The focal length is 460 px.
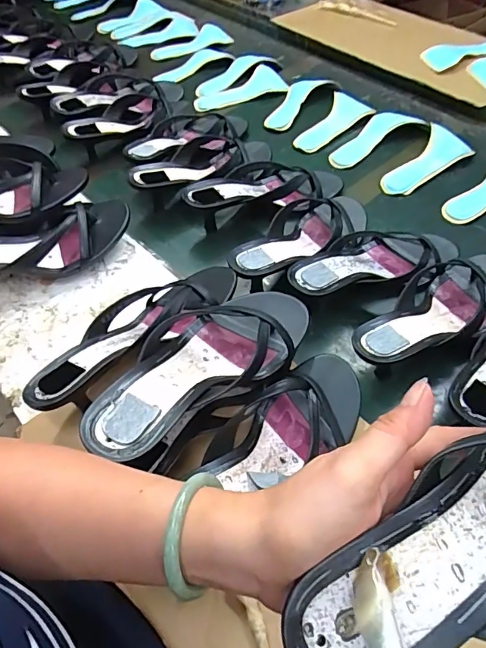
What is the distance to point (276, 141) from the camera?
791mm

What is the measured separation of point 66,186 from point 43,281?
0.125 m

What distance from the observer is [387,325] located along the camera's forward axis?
46.9 centimetres

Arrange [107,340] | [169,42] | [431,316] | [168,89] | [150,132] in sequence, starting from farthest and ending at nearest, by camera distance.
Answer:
1. [169,42]
2. [168,89]
3. [150,132]
4. [431,316]
5. [107,340]

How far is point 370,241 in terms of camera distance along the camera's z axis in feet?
1.983

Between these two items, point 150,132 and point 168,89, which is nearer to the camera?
point 150,132

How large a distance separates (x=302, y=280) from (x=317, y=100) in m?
0.501

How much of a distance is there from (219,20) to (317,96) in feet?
1.554

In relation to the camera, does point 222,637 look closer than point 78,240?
Yes

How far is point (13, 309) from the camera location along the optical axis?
544 millimetres

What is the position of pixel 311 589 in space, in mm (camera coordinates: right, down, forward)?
(29, 113, 196)

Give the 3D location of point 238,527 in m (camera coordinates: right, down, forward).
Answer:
(-0.002, 0.091, 0.207)

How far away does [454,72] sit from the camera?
866 mm

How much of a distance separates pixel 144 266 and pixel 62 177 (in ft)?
0.534

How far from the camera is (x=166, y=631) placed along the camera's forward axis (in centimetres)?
34.4

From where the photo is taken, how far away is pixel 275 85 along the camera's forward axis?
89.2 centimetres

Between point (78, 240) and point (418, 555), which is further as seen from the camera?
point (78, 240)

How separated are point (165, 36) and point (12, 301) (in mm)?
814

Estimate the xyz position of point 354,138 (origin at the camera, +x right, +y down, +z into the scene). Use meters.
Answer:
(0.189, -0.313, 0.778)

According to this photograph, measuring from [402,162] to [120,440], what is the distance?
0.627 metres

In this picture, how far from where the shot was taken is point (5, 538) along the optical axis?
25.3 centimetres

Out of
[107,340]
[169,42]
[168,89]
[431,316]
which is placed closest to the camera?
[107,340]

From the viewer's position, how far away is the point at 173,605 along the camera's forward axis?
0.353 m
